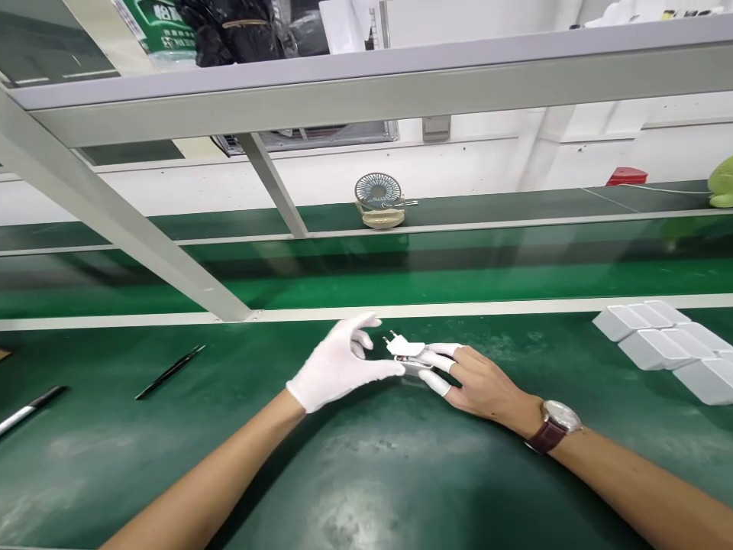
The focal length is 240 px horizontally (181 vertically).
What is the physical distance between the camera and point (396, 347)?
1.100ft

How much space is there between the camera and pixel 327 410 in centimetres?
35.0

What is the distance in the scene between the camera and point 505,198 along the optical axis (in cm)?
97.1

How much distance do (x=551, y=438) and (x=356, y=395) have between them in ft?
0.812

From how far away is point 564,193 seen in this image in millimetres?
922

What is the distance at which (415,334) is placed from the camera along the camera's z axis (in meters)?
0.434

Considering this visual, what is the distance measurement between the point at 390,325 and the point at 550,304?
28.3cm

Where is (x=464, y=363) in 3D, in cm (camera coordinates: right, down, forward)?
(12.9, 15.2, 29.5)

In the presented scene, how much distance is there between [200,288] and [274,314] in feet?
0.476

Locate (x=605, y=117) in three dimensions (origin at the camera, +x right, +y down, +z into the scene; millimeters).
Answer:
(1403, -1228, 1241)

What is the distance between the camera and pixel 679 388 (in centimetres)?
28.0

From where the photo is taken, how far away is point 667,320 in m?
0.318

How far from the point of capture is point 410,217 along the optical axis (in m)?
1.043

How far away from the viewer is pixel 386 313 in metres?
0.372

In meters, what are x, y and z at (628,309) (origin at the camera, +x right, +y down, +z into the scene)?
(0.441, 0.076, 0.346)

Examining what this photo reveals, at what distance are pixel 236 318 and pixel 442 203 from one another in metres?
0.935
